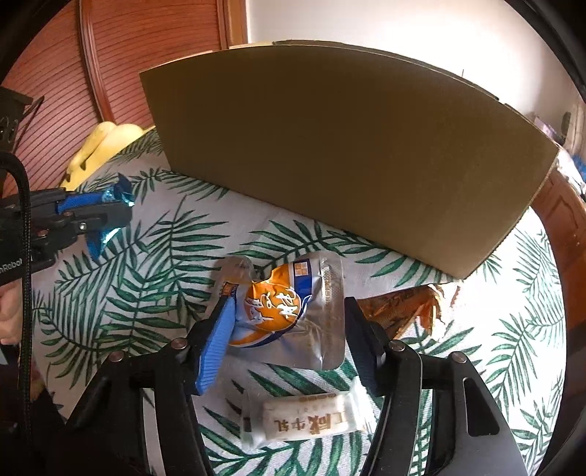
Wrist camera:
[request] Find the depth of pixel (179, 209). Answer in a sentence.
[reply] Along the camera's viewing axis, pixel (179, 209) is 18.3 centimetres out.
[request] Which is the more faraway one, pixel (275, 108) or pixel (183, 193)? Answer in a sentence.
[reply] In terms of distance to the camera, between pixel (275, 108) and pixel (183, 193) the larger belongs to pixel (183, 193).
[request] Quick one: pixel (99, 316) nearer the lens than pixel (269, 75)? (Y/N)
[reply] N
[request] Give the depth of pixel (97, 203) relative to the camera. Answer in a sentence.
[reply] Measured from the camera, pixel (97, 203) is 12.0 centimetres away.
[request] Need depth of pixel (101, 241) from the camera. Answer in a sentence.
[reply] Looking through the camera, pixel (101, 241) is about 11.8 centimetres away.
